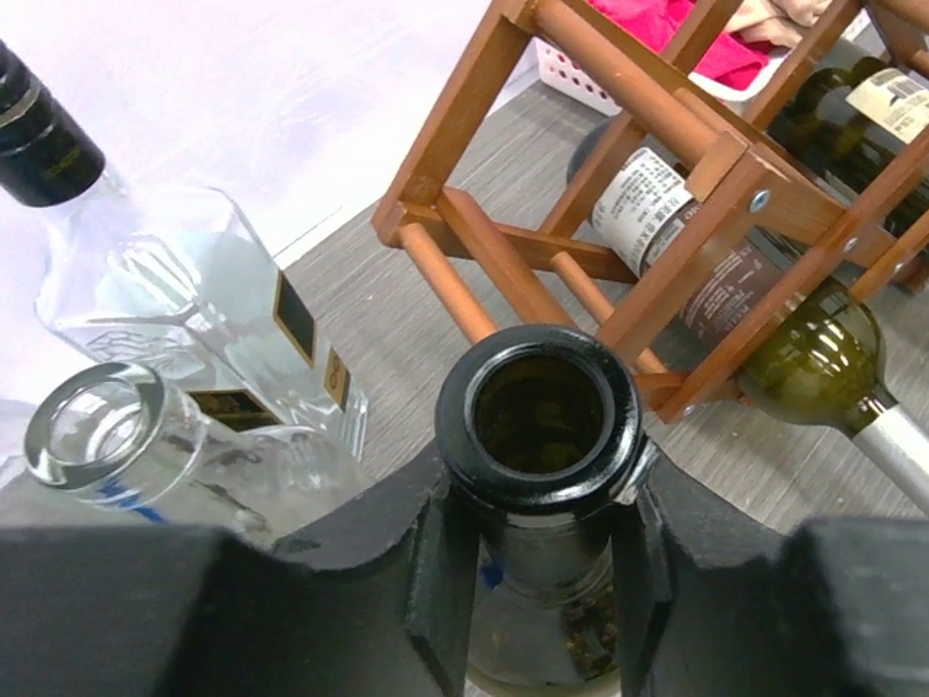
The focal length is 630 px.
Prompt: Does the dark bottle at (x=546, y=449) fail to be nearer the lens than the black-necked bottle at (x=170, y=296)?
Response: no

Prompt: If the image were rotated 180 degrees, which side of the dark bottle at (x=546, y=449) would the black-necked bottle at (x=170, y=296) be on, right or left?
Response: right

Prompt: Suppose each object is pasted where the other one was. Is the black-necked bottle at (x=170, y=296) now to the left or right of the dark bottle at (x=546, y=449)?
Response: right

